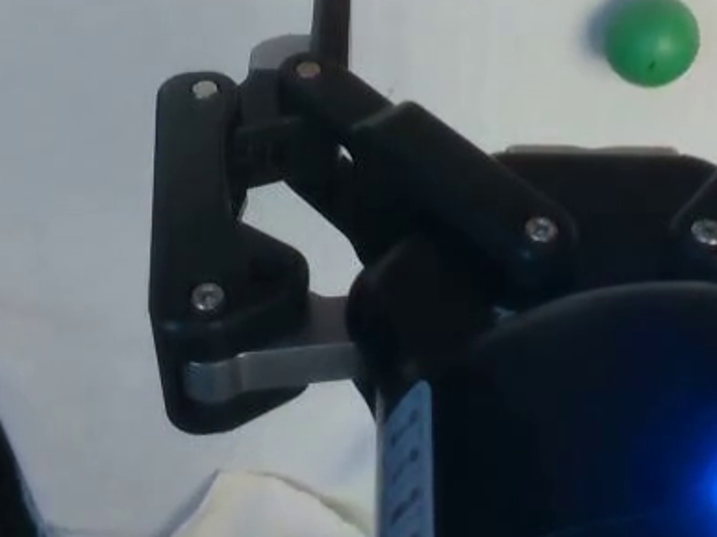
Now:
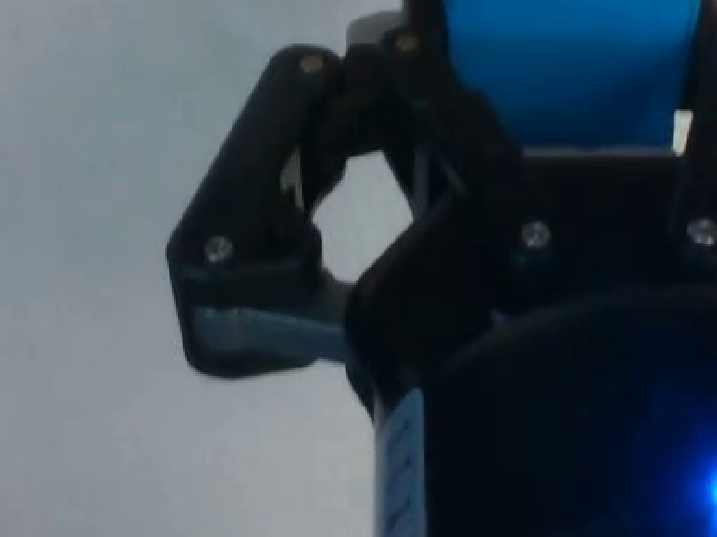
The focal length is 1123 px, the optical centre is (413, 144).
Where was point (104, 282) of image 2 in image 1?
out of view
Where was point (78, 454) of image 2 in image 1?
[19, 130]
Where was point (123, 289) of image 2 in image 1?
out of view
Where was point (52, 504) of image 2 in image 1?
out of view
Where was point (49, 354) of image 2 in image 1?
out of view
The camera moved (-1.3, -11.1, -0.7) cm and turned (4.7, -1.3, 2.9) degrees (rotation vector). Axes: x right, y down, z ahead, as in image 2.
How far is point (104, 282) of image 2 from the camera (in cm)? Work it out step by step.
In image 1: out of view, so can't triangulate
Depth by eye ≈ 51.9 cm
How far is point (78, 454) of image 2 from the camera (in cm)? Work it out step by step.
In image 1: (19, 130)
Lens distortion: small
With the camera's turn undone = (19, 130) rotated by (-4.7, 1.3, -2.9) degrees = (48, 241)
Shift in y = 241 − 454 = -213 px
Pixels from centre = 241 − 144 = 97 px
Depth = (focal length × move down − pixels from centre × move ahead) / shift = (1123 × (-11.1) − 97 × (-0.7)) / (-213) = (-12465.3 − (-67.9)) / (-213) = -12397.4 / (-213) = 58.2 cm
